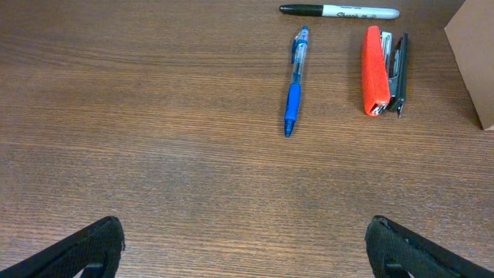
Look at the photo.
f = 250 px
### How far are the tips of the gripper jaws from the orange stapler? Roughly is fine. Spell it out.
Twenty centimetres

### Move the jaws to point at the blue pen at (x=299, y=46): how far each way? Roughly is fine. Spell it out.
Six centimetres right, four centimetres up

### Distance from the jaw tips to the blue pen along the approach axis? Roughly is fine. Spell it out.
Twenty-one centimetres

